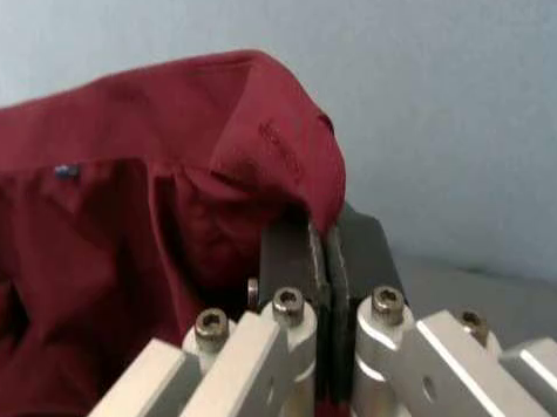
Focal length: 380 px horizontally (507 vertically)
> Tell me how far into the scene the spot at (481, 227) sits, measured from the camera. I need it in centimetres. Round it. Write numbers in words.
thirty-seven centimetres
> Tell me if the spot at (326, 63) is nearer to the camera than 20 centimetres. Yes or no?
no
> In this picture, how far from the camera is the spot at (439, 141) (centimetres)? Round it. Write numbers in words.
thirty-four centimetres
